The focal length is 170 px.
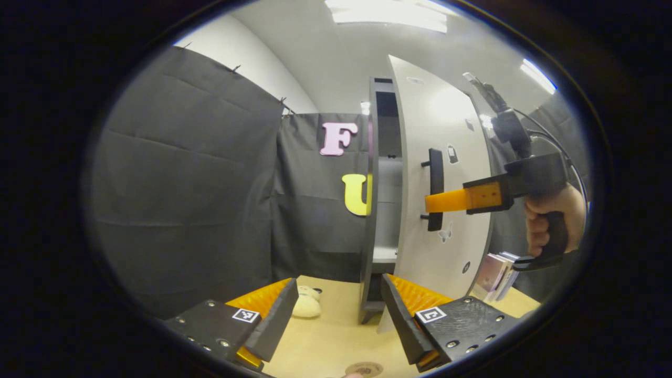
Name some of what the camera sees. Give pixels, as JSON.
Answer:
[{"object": "cabinet", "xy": [370, 220]}, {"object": "round coaster", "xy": [364, 368]}, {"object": "black vertical handle", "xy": [435, 189]}, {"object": "small cream plush toy", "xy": [306, 303]}, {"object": "pale wooden table", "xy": [325, 341]}]

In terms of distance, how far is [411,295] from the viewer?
90 millimetres
